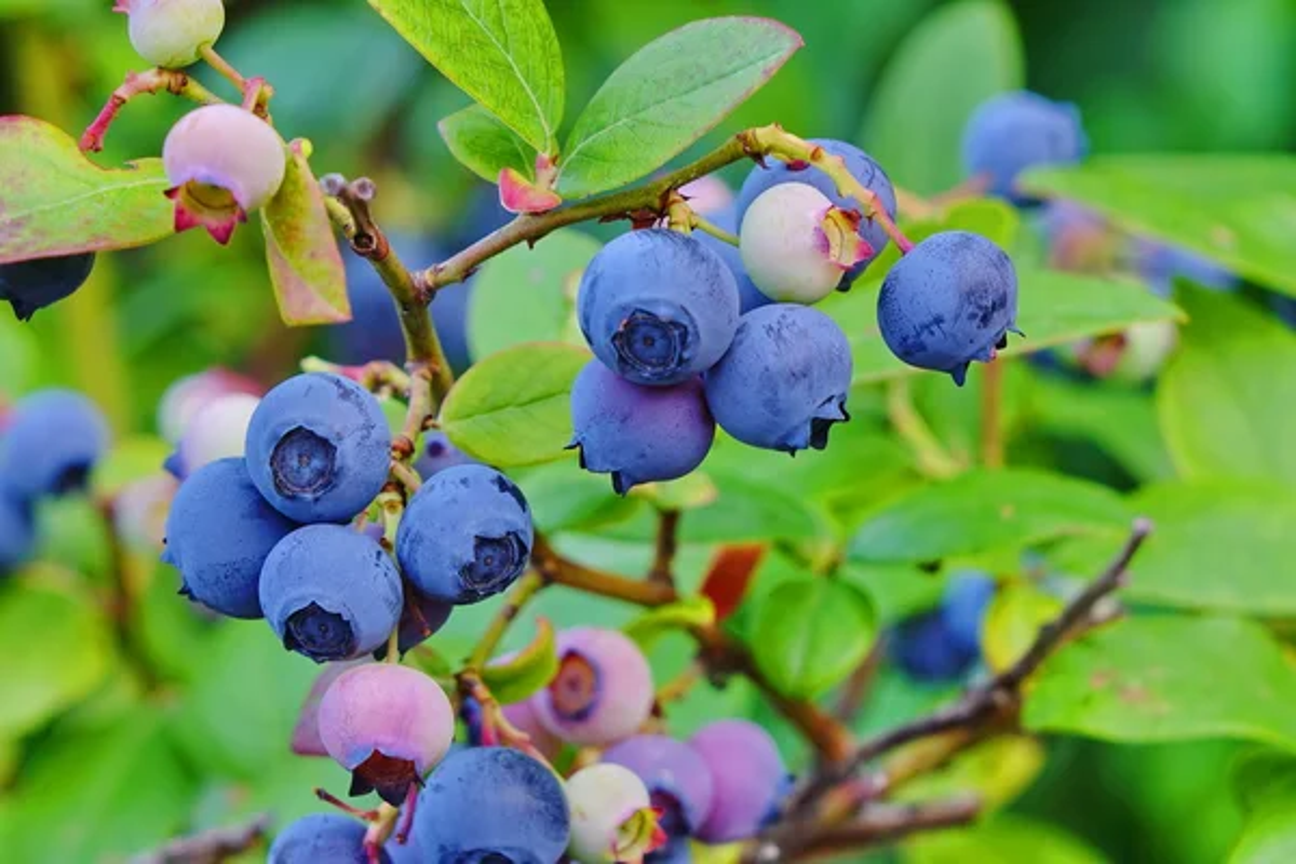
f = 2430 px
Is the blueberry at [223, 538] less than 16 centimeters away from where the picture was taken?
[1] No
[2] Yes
[1]
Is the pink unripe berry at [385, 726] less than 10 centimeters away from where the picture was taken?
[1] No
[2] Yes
[1]
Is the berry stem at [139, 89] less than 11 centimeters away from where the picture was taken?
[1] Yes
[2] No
[2]
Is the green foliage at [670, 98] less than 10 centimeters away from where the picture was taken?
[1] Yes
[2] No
[2]
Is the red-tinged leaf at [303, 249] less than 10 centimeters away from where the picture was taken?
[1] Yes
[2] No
[2]
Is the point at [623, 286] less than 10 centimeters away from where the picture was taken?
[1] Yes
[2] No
[2]
